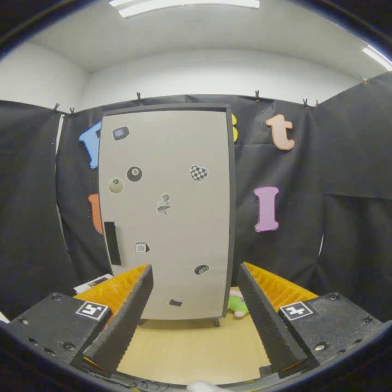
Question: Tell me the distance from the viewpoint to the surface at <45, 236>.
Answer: 78.5 centimetres

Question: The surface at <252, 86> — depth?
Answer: 97.4 centimetres

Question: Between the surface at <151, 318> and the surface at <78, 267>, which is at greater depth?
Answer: the surface at <78, 267>

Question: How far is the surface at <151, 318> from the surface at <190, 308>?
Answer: 17.4 centimetres

